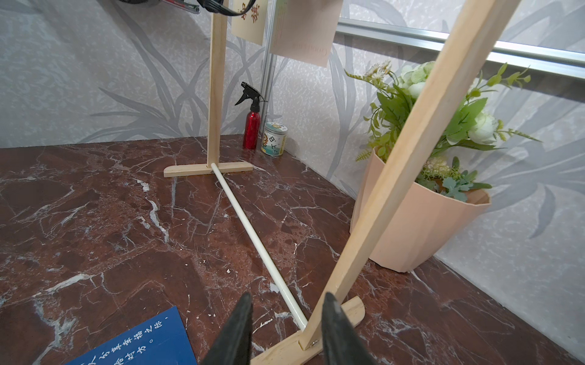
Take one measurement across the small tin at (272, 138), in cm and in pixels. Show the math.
True size: about 7.7 cm
Opposite edges: (262, 137), (285, 141)
Size in pixels = sqrt((285 - 262)^2 + (141 - 137)^2) = 23 px
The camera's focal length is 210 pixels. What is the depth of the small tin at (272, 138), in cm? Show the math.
Distance from the camera = focal length * true size / size in pixels = 210 * 7.7 / 23 = 70.3 cm
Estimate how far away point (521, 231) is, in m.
0.41
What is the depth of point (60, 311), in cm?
23.6
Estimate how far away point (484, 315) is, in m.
0.38
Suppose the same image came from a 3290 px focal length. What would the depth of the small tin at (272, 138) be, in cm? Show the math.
Distance from the camera = focal length * true size / size in pixels = 3290 * 7.7 / 23 = 1101.4 cm
